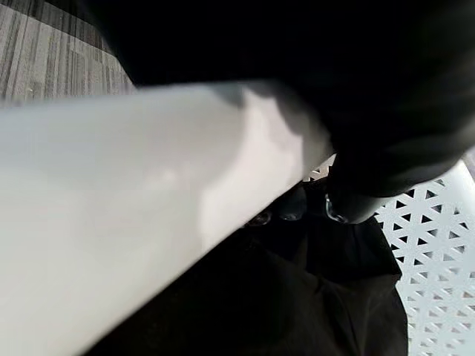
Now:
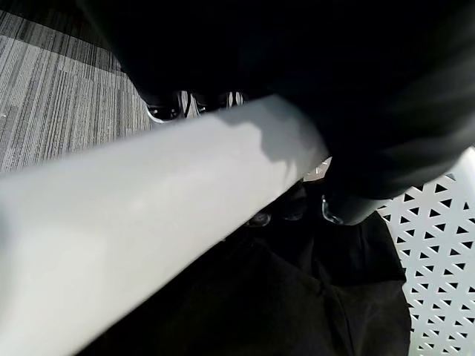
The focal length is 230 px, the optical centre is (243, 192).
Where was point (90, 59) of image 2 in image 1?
[96, 42]
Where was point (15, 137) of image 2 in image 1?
hidden
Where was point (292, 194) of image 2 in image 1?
on the gripper
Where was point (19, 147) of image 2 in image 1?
hidden
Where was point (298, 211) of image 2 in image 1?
on the gripper
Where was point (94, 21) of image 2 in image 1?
on the gripper
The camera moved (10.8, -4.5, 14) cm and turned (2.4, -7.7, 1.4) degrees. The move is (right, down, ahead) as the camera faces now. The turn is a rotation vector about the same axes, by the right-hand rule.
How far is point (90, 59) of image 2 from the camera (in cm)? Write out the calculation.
In image 1: (96, 42)
Lens distortion: small
With the camera's turn undone = (96, 42) rotated by (-2.4, 7.7, -1.4) degrees = (136, 68)
Parallax in x = 136 − 90 = 46 px
Pixels from centre = 136 − 243 = -107 px
Depth = (focal length × move right − pixels from centre × move ahead) ÷ parallax = (230 × 10.8 − (-107) × 14) ÷ 46 = (2484 − (-1498)) ÷ 46 = 3982 ÷ 46 = 86.6 cm
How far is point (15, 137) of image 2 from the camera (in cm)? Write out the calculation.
In image 1: hidden, so can't triangulate
Estimated depth ≈ 59.4 cm
